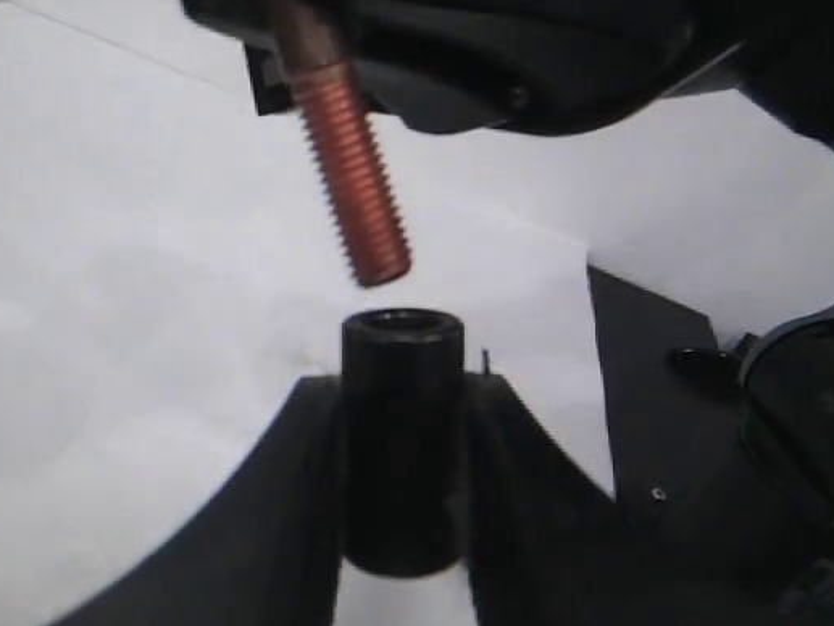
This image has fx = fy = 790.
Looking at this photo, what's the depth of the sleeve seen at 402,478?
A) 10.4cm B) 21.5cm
A
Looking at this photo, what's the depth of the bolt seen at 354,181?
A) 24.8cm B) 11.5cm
B
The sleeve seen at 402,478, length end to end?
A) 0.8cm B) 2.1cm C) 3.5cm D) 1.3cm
C
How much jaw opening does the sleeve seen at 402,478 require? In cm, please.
1.5cm
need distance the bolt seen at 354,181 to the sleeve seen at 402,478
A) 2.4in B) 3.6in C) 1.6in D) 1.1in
C
